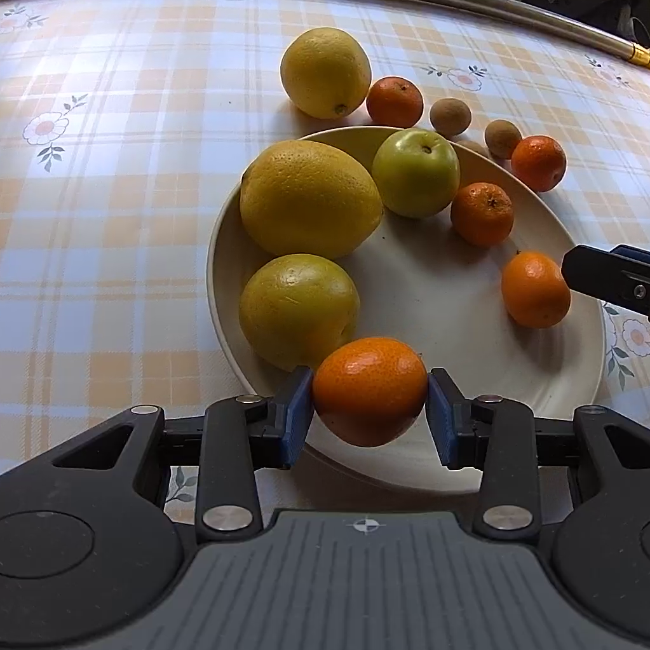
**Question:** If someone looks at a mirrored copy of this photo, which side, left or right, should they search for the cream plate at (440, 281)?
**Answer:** Left.

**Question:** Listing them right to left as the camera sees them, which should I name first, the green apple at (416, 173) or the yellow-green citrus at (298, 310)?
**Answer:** The green apple.

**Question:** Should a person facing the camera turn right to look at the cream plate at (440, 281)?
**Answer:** No.

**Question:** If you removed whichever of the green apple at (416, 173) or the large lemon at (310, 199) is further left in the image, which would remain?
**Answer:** The green apple.

